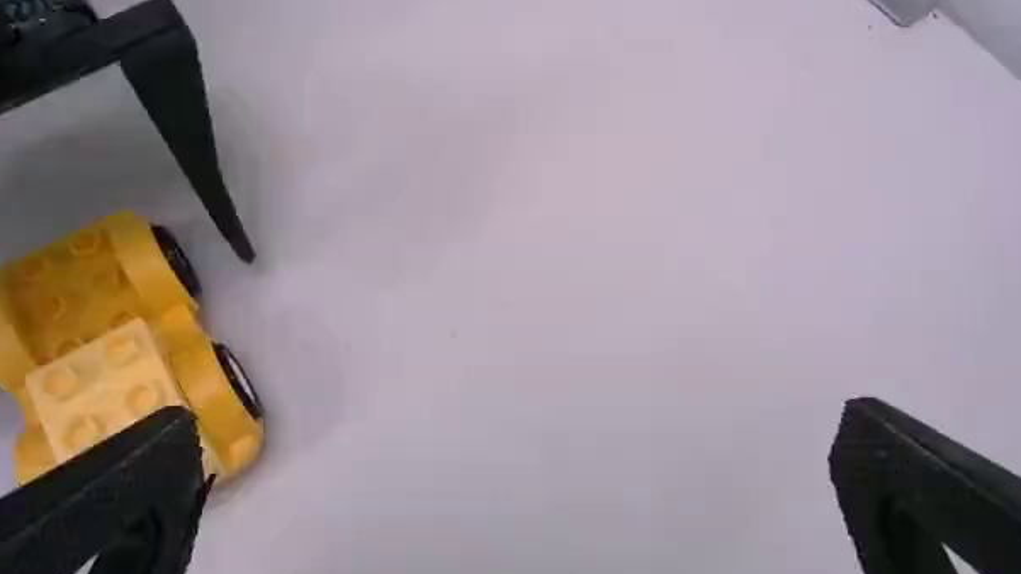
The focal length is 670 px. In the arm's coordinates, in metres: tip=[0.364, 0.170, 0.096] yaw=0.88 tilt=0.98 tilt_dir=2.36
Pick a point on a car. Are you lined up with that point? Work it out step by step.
Car: pixel (101, 367)
Where the gripper would land if lowered vertically: (468, 514)
Gap right in the picture ≈ -0.104 m
Gap up in the picture ≈ 0.033 m
Picture right, in the arm's axes = (cos(yaw), sin(yaw)) = (cos(0.88), sin(0.88)) = (0.637, 0.771)
Picture up, in the arm's axes = (-sin(yaw), cos(yaw)) = (-0.771, 0.637)
Move = gap right × picture right + gap up × picture up = -0.104 × (0.637, 0.771) + 0.033 × (-0.771, 0.637) = (-0.092, -0.059) m
Goal = tip + move = (0.364, 0.170) + (-0.092, -0.059) = (0.272, 0.111) m
Distance to move = √((-0.092)² + (-0.059)²) = 0.109 m
Lined up (within 0.02 m)? 0.109 ≥ 0.02, so no
